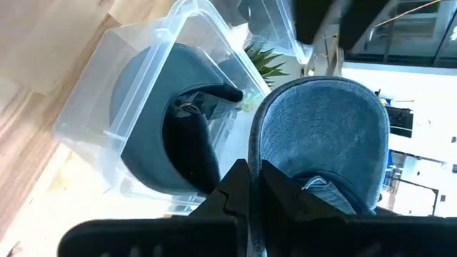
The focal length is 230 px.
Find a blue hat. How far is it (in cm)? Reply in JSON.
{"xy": [319, 130], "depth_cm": 15.7}
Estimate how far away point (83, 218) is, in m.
0.30
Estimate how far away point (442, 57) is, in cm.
423.6
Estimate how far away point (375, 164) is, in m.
0.16
